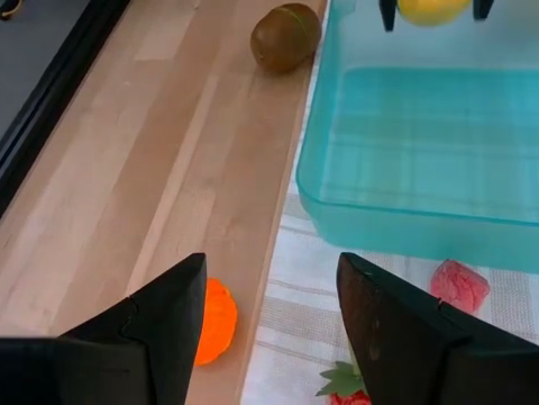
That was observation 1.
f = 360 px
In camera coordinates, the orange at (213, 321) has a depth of 200 mm.
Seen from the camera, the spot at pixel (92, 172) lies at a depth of 309 mm.
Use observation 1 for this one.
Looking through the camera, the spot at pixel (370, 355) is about 86 mm away.
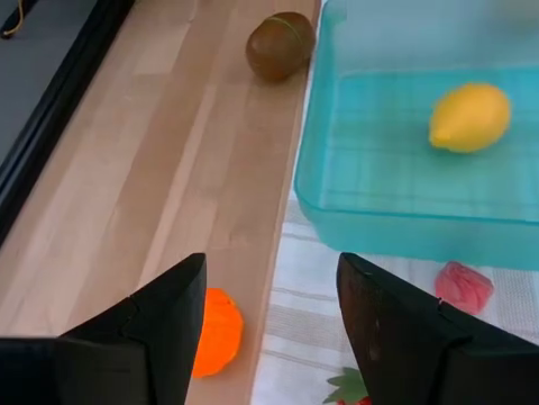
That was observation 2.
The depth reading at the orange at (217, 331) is 200 mm.
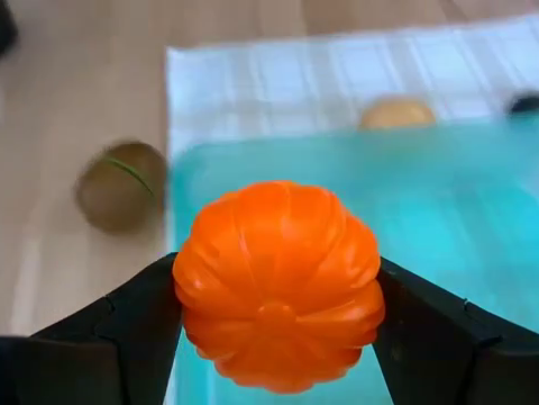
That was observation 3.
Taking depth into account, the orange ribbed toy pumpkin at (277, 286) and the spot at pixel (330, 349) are 19 mm apart.
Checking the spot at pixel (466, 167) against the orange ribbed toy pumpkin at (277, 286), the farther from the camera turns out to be the spot at pixel (466, 167).
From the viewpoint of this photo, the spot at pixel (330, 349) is 82 mm away.
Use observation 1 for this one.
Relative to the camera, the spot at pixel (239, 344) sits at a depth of 219 mm.
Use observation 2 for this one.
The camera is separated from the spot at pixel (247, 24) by 398 mm.
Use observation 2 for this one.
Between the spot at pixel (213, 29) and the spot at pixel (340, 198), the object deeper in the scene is the spot at pixel (213, 29).
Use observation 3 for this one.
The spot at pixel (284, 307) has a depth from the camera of 80 mm.
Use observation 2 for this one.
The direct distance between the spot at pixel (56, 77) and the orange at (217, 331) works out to 360 mm.
